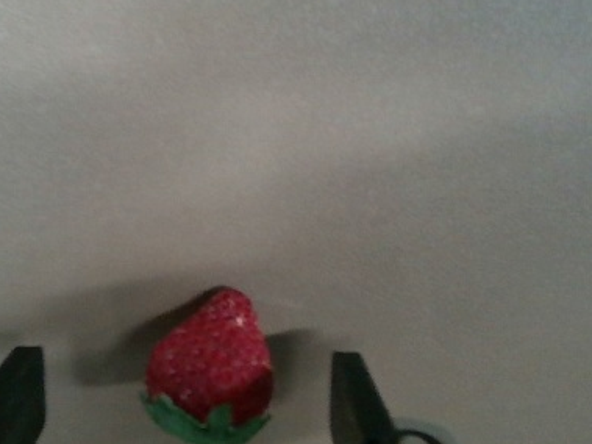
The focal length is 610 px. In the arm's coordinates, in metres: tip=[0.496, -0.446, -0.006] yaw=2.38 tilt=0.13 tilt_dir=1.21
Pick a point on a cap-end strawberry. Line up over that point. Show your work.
Cap-end strawberry: at (217, 432)
Going straight down, the gripper lands at: (187, 395)
Offset right in the image ≈ 0.007 m
Offset up in the image ≈ 0.004 m
Image right, in the arm's axes = (cos(yaw), sin(yaw)) = (cos(2.38), sin(2.38)) = (-0.724, 0.690)
Image up, in the arm's axes = (-sin(yaw), cos(yaw)) = (-0.690, -0.724)
Move = offset right × image right + offset up × image up = 0.007 × (-0.724, 0.690) + 0.004 × (-0.690, -0.724) = (-0.008, 0.002) m
Target = tip + move = (0.496, -0.446) + (-0.008, 0.002) = (0.488, -0.444) m
Distance to move = √((-0.008)² + 0.002²) = 0.008 m
Already lined up (within 0.02 m)? 0.008 < 0.02, so yes
